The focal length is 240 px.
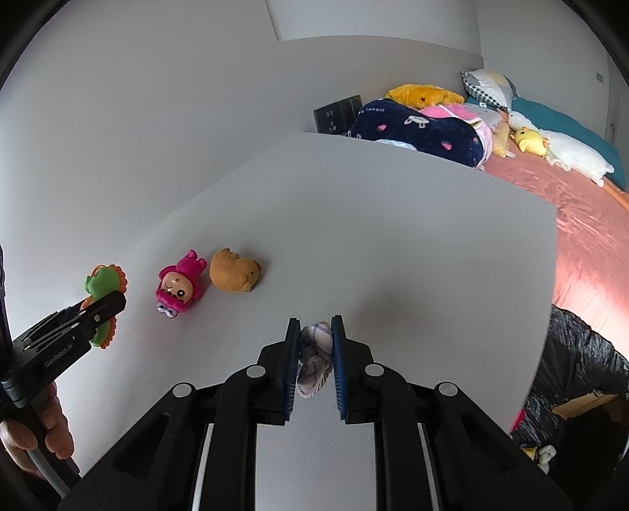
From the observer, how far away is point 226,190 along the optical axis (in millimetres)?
353

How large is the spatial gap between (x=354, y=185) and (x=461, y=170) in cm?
15.3

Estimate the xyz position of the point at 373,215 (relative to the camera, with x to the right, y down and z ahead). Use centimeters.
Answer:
(5.8, -5.1, 23.9)

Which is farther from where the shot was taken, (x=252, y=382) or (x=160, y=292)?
(x=160, y=292)

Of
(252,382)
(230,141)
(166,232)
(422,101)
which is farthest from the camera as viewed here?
(422,101)

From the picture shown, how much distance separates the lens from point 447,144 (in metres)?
0.362

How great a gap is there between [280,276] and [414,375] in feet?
0.449

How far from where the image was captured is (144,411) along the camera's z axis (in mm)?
143

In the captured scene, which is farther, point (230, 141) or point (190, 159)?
point (230, 141)

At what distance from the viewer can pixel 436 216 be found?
8.68 inches

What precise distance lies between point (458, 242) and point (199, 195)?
0.385 m

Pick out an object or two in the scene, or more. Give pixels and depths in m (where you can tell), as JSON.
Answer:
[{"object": "pink doll toy", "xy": [179, 286], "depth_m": 0.190}, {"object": "black trash bag", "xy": [581, 374]}, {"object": "table", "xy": [394, 236], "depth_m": 0.215}, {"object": "crumpled checked tissue", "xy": [315, 359], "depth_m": 0.108}, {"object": "brown bear toy", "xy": [234, 270], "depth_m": 0.194}]

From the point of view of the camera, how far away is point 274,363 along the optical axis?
8.4 centimetres

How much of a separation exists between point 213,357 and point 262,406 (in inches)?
5.13

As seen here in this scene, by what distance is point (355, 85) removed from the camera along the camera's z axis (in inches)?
19.39

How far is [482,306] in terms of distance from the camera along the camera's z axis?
0.151 metres

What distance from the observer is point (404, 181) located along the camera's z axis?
0.269 metres

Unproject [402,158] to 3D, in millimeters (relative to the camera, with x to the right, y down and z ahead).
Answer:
(124, -152, 307)
